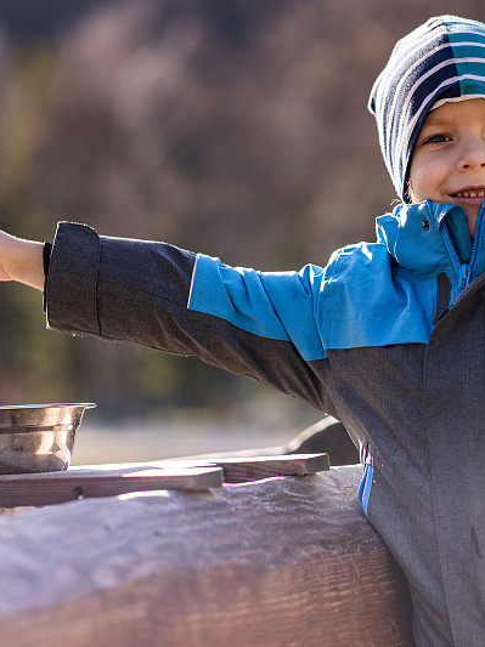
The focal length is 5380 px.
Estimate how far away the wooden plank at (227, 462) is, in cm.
434.8
